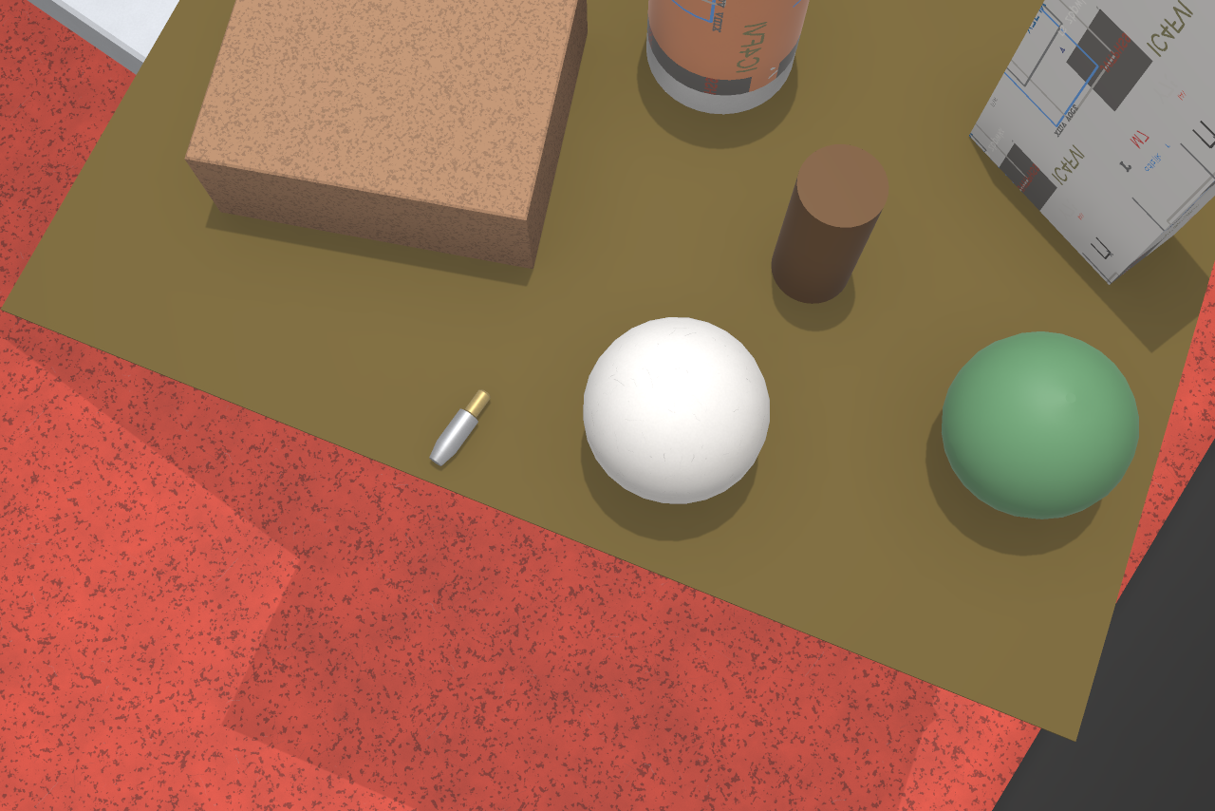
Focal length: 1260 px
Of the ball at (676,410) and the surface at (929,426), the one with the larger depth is the surface at (929,426).
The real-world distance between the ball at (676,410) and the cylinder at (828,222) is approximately 8cm.
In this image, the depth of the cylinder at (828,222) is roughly 43cm.
